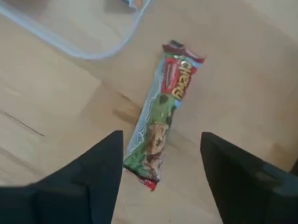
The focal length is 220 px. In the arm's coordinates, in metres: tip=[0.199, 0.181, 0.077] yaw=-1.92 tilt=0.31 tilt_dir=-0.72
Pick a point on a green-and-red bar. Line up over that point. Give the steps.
Green-and-red bar: at (164, 119)
Spot straight below the gripper: (147, 120)
Error right in the picture ≈ 0.012 m
Error up in the picture ≈ 0.002 m
Picture right, in the arm's axes = (cos(yaw), sin(yaw)) = (cos(-1.92), sin(-1.92)) = (-0.342, -0.940)
Picture up, in the arm's axes = (-sin(yaw), cos(yaw)) = (0.940, -0.342)
Move = error right · picture right + error up · picture up = 0.012 · (-0.342, -0.940) + 0.002 · (0.940, -0.342) = (-0.002, -0.012) m
New position = tip + move = (0.199, 0.181) + (-0.002, -0.012) = (0.197, 0.169) m
Distance to move = √((-0.002)² + (-0.012)²) = 0.012 m
Lined up before moving (within 0.02 m)? 0.012 < 0.02, so yes
